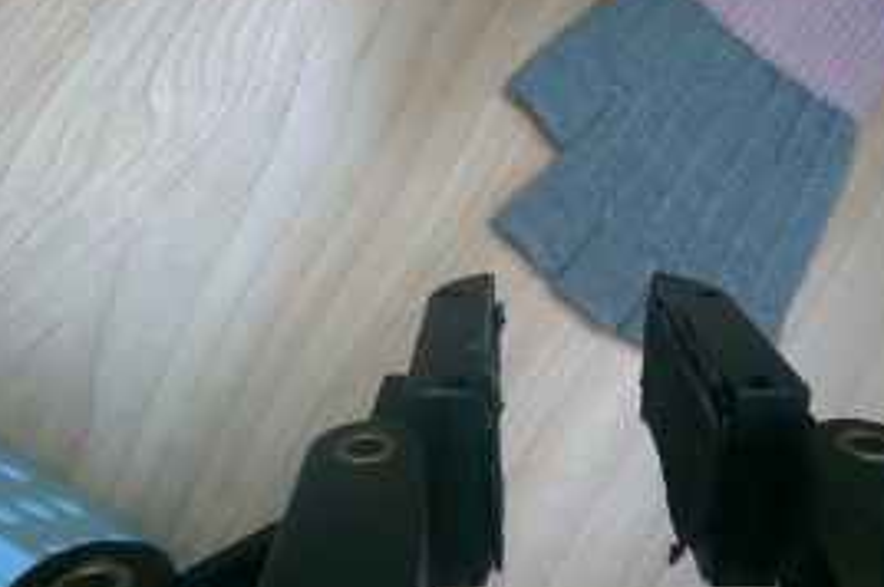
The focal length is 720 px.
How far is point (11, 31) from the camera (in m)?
0.199
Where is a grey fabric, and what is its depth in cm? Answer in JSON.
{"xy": [691, 183], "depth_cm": 22.2}
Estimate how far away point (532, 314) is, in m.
0.213
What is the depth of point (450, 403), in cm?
8.1
